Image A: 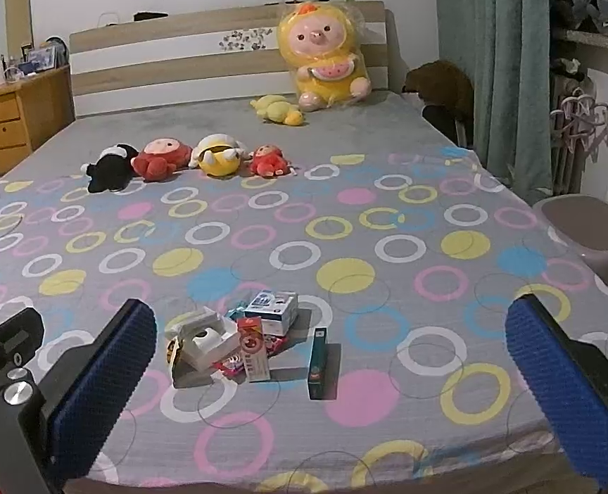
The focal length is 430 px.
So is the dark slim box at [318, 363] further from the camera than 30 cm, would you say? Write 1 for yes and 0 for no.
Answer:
1
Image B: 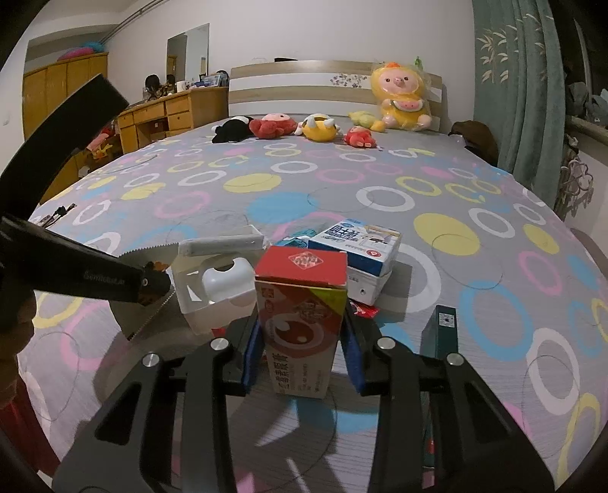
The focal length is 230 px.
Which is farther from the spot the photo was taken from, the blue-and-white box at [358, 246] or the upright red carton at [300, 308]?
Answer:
the blue-and-white box
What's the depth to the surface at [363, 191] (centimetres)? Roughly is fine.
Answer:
40 cm
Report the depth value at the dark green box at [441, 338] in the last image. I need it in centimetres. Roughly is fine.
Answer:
12 cm
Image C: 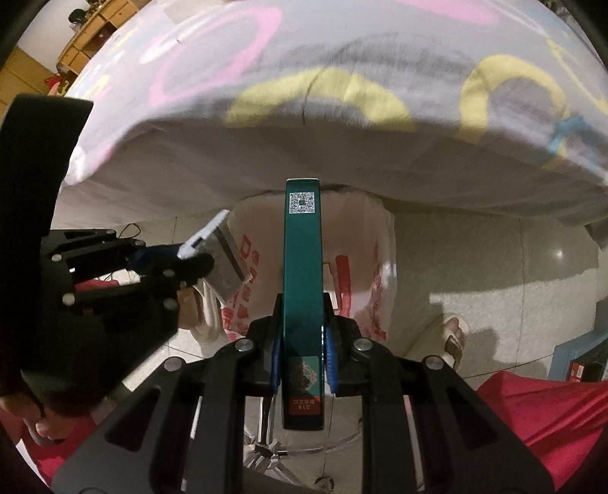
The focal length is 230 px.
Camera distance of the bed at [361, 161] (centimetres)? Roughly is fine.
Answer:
16 cm
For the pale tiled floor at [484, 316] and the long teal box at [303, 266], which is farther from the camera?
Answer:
the pale tiled floor
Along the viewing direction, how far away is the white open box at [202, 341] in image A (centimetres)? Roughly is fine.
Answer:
65 cm
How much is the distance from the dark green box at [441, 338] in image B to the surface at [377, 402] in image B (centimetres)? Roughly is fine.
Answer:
6 cm
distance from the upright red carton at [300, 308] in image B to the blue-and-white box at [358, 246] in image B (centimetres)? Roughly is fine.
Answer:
11 cm
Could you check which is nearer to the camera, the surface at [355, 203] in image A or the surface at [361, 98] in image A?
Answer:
the surface at [355, 203] in image A
